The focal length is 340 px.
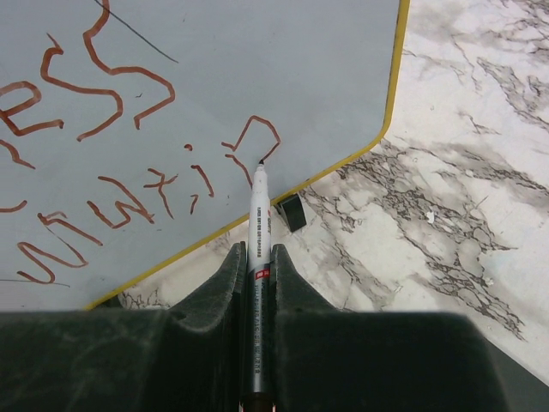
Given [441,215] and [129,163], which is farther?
[441,215]

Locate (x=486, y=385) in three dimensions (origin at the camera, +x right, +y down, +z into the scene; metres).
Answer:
(0.019, 0.016, 0.030)

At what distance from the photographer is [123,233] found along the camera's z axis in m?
0.179

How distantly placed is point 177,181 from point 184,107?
45 millimetres

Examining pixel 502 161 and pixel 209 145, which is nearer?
pixel 209 145

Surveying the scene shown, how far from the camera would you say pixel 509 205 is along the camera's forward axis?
235 mm

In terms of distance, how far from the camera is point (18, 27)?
0.092 m

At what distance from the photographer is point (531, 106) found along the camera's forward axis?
262 millimetres

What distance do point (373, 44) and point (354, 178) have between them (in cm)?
11.5

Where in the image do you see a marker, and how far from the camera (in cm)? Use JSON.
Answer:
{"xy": [260, 215], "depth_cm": 15.6}

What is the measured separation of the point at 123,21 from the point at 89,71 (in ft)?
0.067

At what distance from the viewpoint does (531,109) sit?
0.856 ft

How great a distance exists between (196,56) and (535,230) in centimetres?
24.3

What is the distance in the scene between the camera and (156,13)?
0.105 metres

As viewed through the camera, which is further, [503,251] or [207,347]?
[503,251]

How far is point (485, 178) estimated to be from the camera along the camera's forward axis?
0.801ft

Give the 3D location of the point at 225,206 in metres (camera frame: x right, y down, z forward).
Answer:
(-0.032, -0.001, 0.204)

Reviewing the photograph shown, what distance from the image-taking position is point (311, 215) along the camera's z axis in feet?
0.804
